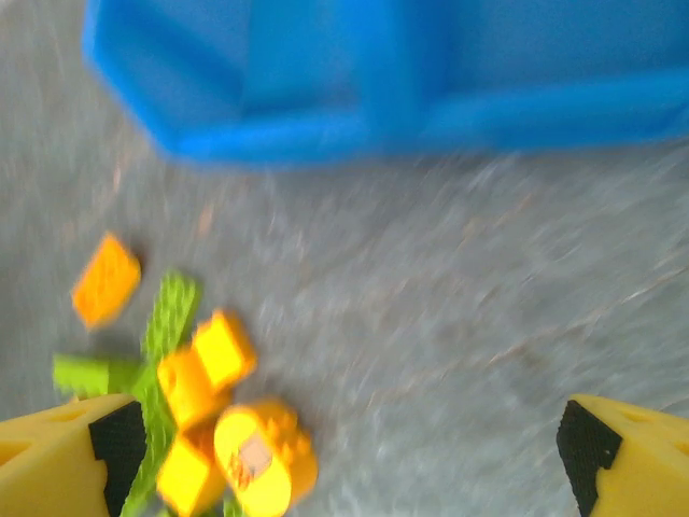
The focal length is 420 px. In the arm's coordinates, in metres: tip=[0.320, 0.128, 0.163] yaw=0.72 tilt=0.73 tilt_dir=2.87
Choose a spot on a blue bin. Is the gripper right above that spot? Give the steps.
Blue bin: pixel (295, 81)
Where the gripper would land: (473, 354)
Gap right in the image ≈ -0.109 m
Gap up in the image ≈ 0.181 m
Image right, in the arm's axes = (cos(yaw), sin(yaw)) = (cos(0.72), sin(0.72)) = (0.752, 0.659)
Image up, in the arm's axes = (-sin(yaw), cos(yaw)) = (-0.659, 0.752)
Move = gap right * image right + gap up * image up = -0.109 * (0.752, 0.659) + 0.181 * (-0.659, 0.752) = (-0.201, 0.064) m
Goal = tip + move = (0.320, 0.128) + (-0.201, 0.064) = (0.119, 0.192) m
Length of the move = sqrt((-0.201)^2 + 0.064^2) = 0.211 m
Lined up (within 0.02 m)? 0.211 >= 0.02, so no
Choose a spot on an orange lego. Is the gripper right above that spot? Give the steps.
Orange lego: pixel (109, 280)
Where the gripper would land: (473, 354)
Gap right in the image ≈ -0.265 m
Gap up in the image ≈ 0.049 m
Image right, in the arm's axes = (cos(yaw), sin(yaw)) = (cos(0.72), sin(0.72)) = (0.752, 0.659)
Image up, in the arm's axes = (-sin(yaw), cos(yaw)) = (-0.659, 0.752)
Move = gap right * image right + gap up * image up = -0.265 * (0.752, 0.659) + 0.049 * (-0.659, 0.752) = (-0.232, -0.138) m
Goal = tip + move = (0.320, 0.128) + (-0.232, -0.138) = (0.088, -0.010) m
Length of the move = sqrt((-0.232)^2 + (-0.138)^2) = 0.270 m
Lined up (within 0.02 m)? 0.270 >= 0.02, so no
